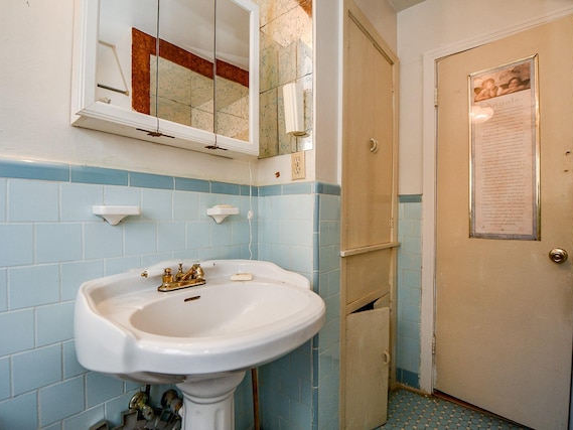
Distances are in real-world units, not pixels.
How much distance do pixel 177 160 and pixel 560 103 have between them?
1.76 meters

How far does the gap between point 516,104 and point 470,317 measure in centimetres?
116

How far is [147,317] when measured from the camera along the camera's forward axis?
704mm

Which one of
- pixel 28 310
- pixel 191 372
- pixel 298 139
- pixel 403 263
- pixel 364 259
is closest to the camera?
pixel 191 372

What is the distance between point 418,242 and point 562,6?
1320mm

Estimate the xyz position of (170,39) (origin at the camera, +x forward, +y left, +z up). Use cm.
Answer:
(90, 40, 61)

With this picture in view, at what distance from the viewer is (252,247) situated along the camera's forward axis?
125 centimetres

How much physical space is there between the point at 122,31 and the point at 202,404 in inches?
43.5

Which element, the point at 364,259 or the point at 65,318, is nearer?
the point at 65,318

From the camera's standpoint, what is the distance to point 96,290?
0.69 metres

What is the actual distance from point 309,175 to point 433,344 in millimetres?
1354

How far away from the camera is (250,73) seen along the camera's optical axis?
1092 mm

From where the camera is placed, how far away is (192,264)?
96 centimetres

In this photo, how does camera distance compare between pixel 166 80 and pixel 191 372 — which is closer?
pixel 191 372

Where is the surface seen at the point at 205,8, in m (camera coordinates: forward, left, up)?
(1.00, 0.31, 0.79)

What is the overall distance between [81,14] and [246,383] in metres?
1.46

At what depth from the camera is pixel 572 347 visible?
4.27 feet

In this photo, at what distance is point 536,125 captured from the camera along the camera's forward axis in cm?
137

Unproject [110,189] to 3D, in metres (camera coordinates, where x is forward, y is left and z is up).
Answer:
(0.78, 0.54, 0.08)

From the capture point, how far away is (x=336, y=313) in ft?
3.91

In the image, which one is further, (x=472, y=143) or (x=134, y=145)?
(x=472, y=143)

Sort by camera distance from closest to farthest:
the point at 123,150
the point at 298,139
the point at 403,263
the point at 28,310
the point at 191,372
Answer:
the point at 191,372, the point at 28,310, the point at 123,150, the point at 298,139, the point at 403,263

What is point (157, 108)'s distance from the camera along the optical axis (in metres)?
0.84
